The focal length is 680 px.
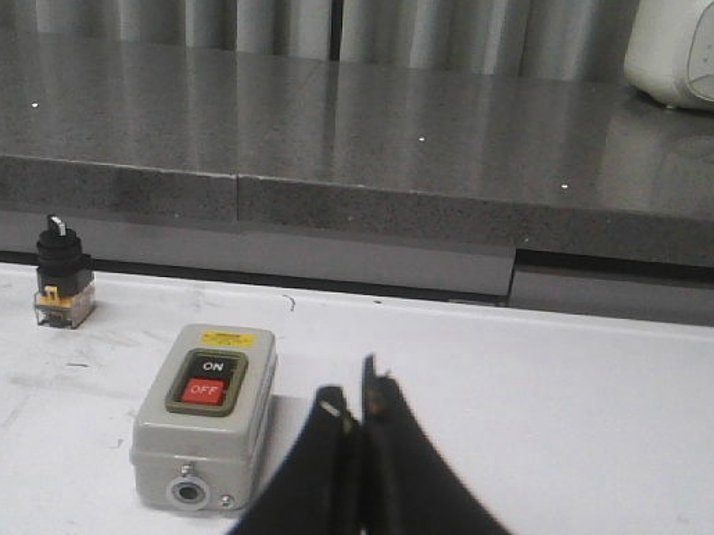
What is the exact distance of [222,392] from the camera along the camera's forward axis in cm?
34.2

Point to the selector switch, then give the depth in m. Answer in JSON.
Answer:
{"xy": [64, 276], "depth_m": 0.464}

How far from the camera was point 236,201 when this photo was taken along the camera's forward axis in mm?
522

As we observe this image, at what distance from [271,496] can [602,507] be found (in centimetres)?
33.3

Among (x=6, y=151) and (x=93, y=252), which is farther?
(x=93, y=252)

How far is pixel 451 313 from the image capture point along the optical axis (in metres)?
0.541

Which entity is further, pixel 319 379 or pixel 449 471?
pixel 319 379

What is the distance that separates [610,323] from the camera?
1.796ft

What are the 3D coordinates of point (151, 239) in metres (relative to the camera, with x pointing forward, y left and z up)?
(0.554, 0.167, 0.023)

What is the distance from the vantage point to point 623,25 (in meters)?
1.064

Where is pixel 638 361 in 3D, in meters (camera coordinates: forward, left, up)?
(0.502, -0.203, -0.067)

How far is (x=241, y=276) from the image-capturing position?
570mm

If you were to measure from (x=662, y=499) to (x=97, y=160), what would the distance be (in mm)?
442

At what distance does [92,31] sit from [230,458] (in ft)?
3.285

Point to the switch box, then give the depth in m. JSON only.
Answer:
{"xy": [203, 417], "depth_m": 0.326}

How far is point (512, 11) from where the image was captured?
104.3 centimetres

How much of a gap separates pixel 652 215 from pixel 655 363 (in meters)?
0.108

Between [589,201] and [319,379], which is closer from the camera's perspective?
[319,379]

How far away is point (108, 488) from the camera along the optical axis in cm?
34.9
